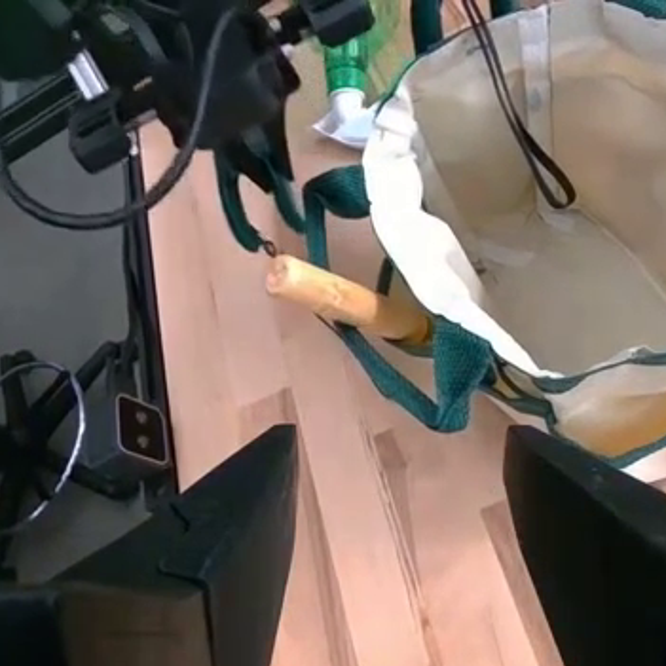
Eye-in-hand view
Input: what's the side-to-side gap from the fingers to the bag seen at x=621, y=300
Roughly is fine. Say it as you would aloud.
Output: Right by one hundred forty millimetres.
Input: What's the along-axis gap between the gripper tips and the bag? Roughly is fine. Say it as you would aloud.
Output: Two hundred thirty-six millimetres.
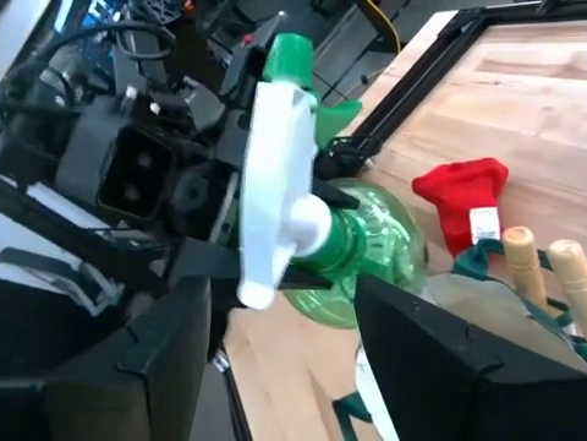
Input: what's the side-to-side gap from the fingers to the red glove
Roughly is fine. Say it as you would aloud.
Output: Right by two hundred thirty millimetres.
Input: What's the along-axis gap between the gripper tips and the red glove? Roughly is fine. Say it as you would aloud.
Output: Three hundred forty-five millimetres.
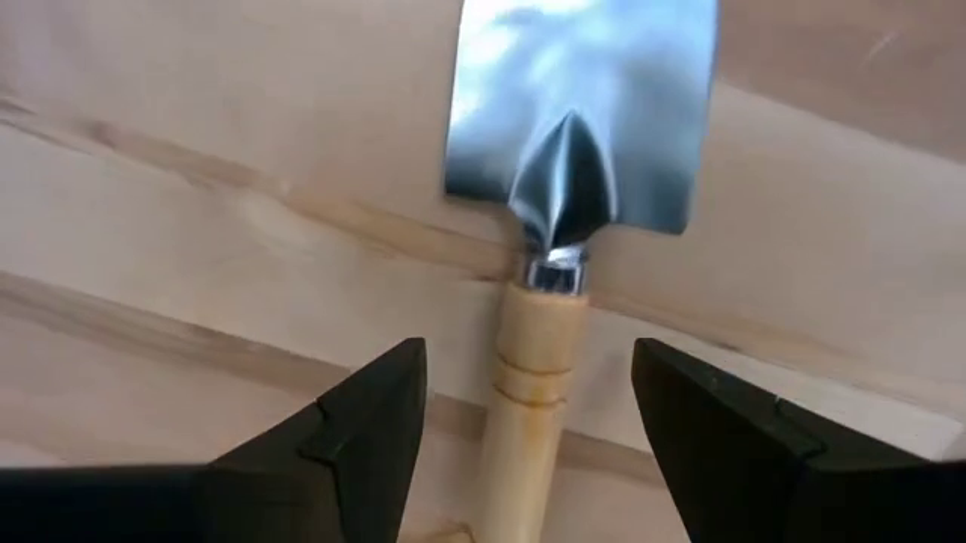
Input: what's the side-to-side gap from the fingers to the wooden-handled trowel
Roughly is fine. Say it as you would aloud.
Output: Right by eight millimetres.
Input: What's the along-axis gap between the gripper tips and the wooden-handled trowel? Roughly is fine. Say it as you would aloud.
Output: Twelve millimetres.
